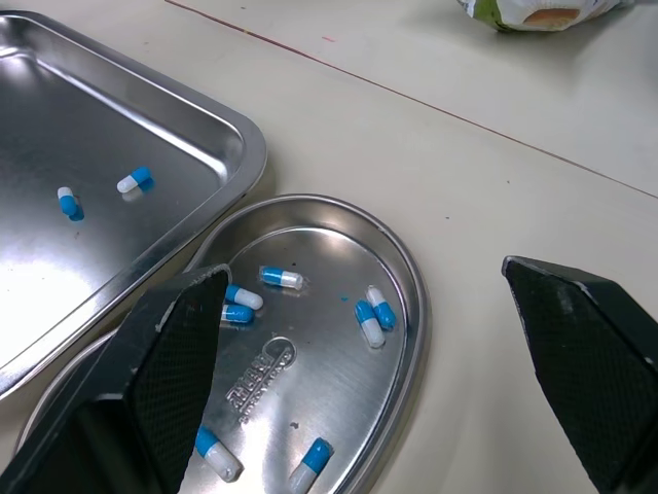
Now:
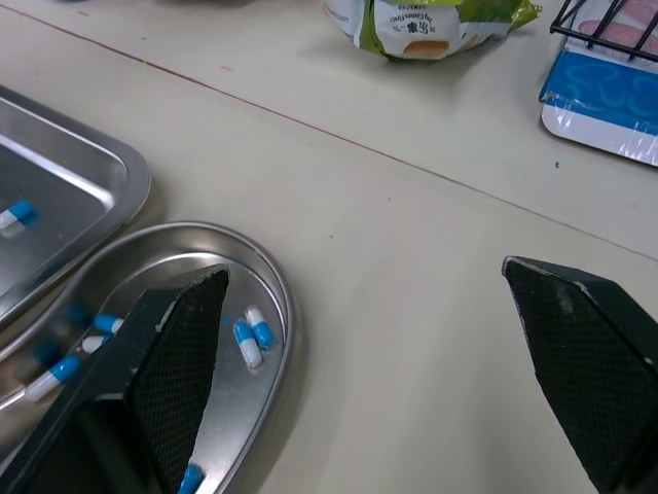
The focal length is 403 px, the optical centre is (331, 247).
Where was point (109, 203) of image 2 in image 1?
[225, 173]
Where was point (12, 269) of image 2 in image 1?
[135, 234]
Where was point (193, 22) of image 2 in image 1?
out of view
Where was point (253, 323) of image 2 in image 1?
[374, 303]
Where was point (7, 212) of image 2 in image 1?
[130, 177]
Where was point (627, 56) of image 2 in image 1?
out of view
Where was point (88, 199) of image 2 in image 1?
[204, 168]
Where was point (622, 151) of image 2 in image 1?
out of view
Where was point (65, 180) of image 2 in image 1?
[178, 148]
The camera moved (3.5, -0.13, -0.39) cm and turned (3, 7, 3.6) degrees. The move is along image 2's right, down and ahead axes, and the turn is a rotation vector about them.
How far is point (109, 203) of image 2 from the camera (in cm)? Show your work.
In image 1: (225, 173)
Lens distortion: small
Without the rotation = (225, 173) rotated by (-3, -7, -3.6) degrees = (167, 201)
Parallax in x = 167 - 109 = 58 px
Pixels from centre = 167 - 331 = -164 px
Depth = (focal length * move right - pixels from centre * move ahead) / parallax = (403 * 3.5 - (-164) * (-0.39)) / 58 = (1410.5 - 63.96) / 58 = 1346.54 / 58 = 23.2 cm
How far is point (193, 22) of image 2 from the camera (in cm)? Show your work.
In image 1: out of view, so can't triangulate
Depth: about 38.8 cm
